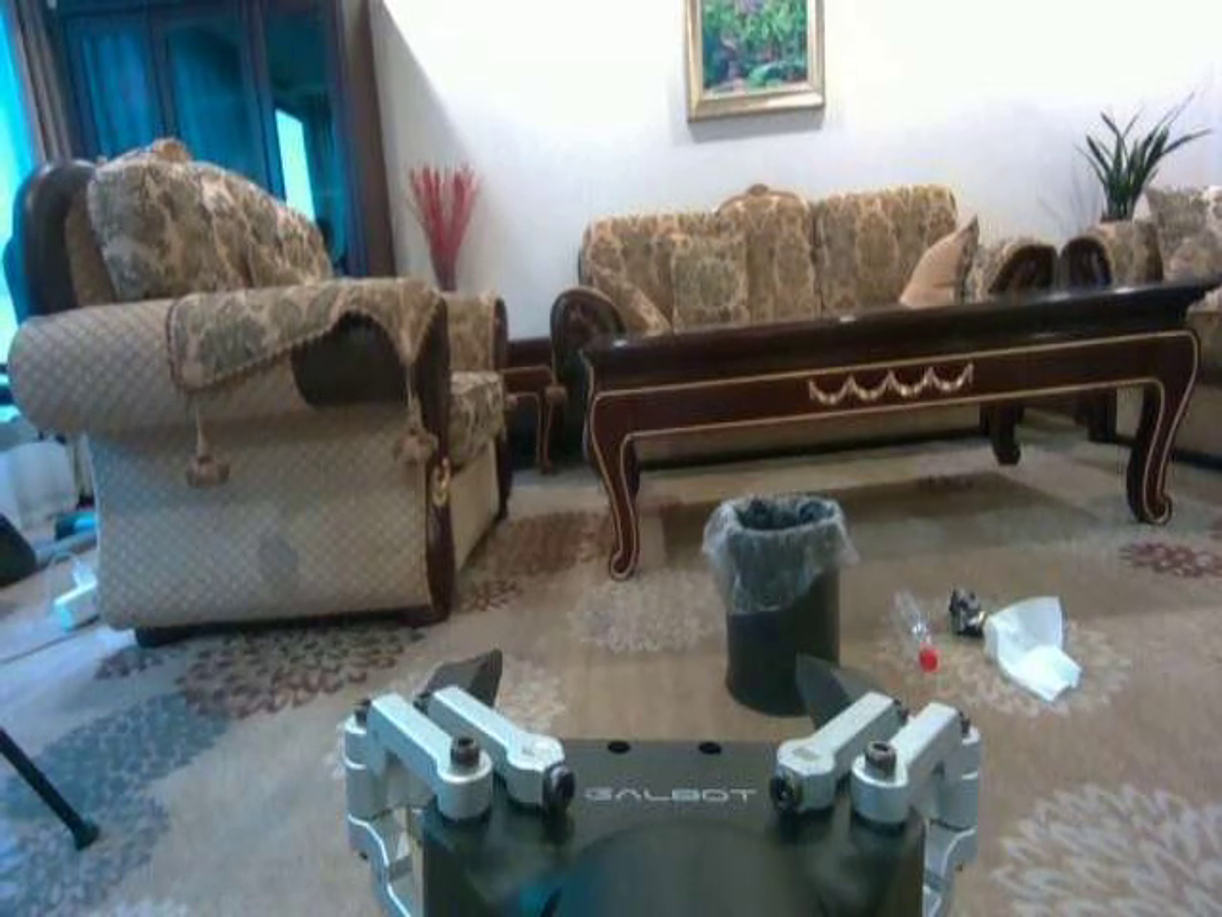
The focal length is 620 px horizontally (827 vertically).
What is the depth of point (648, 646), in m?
1.39
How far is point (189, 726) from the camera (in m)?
1.26
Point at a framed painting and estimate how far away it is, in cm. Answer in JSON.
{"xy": [753, 54], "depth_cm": 347.5}
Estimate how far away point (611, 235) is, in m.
3.34
